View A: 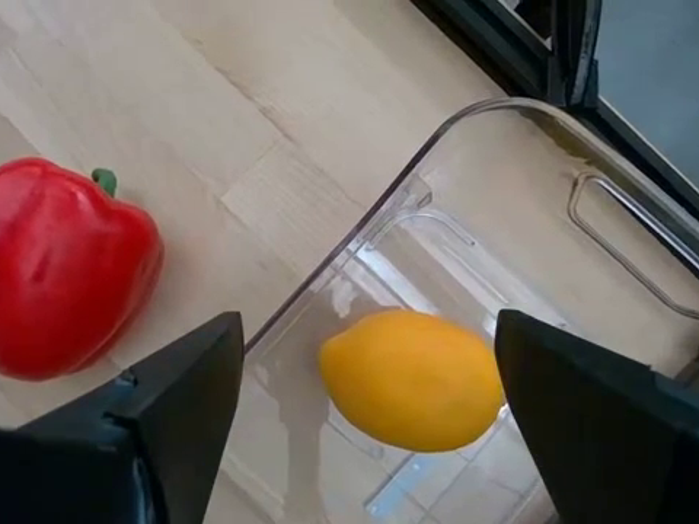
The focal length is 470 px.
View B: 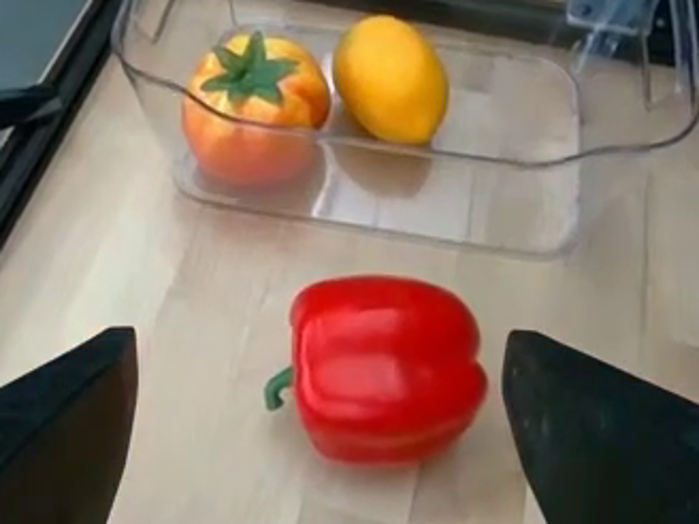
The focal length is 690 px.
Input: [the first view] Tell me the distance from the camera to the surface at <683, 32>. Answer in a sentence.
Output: It's 264 mm away.
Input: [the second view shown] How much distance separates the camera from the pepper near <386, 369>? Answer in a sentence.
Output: The pepper near <386, 369> sits about 269 mm away.
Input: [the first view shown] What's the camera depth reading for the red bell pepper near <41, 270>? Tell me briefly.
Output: 159 mm, roughly.
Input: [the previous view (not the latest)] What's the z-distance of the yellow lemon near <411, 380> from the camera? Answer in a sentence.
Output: It's roughly 184 mm from the lens.
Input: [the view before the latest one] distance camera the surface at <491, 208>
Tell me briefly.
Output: Approximately 249 mm.
